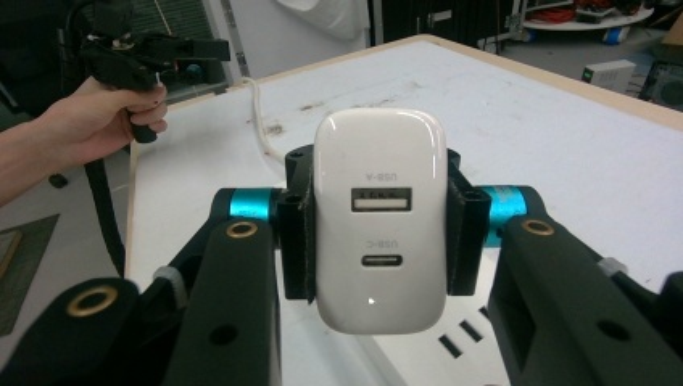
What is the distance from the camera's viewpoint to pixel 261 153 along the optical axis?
40.0cm

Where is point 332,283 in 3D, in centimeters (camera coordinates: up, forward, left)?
(-2.5, 9.4, 0.2)

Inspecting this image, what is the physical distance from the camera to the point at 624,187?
0.929 feet

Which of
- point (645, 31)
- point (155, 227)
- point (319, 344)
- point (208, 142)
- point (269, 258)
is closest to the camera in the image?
point (269, 258)

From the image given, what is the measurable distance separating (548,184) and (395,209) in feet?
0.866

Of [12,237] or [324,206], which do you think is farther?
[12,237]

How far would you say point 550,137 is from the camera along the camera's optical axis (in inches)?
13.85

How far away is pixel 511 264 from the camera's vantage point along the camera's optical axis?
72 millimetres

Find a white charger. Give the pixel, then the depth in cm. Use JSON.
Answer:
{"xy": [379, 217], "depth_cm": 9.2}

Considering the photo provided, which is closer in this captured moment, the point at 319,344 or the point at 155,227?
the point at 319,344

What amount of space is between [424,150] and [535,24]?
292.7 centimetres

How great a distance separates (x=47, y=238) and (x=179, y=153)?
4.988 feet

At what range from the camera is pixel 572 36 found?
8.451 feet

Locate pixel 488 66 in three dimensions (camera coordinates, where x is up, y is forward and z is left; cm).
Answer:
(18.7, 51.8, -21.9)

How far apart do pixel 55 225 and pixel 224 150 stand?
1626 mm

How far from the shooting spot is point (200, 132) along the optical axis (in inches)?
18.25

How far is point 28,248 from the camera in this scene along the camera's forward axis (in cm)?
144.9

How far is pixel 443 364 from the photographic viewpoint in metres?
0.164
